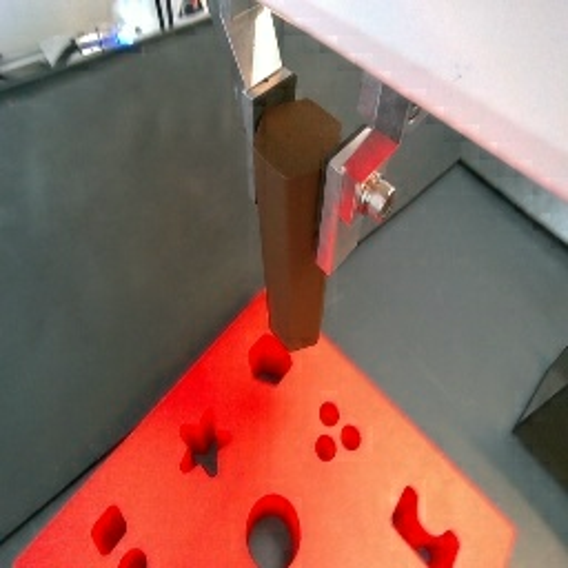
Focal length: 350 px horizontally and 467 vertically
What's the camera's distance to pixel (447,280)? The camera sees pixel (447,280) at a depth of 0.401 m.
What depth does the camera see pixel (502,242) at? Measured from the camera, pixel (502,242) is 0.435 m away.
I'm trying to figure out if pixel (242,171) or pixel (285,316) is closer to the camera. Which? For pixel (242,171) versus pixel (285,316), closer to the camera is pixel (285,316).
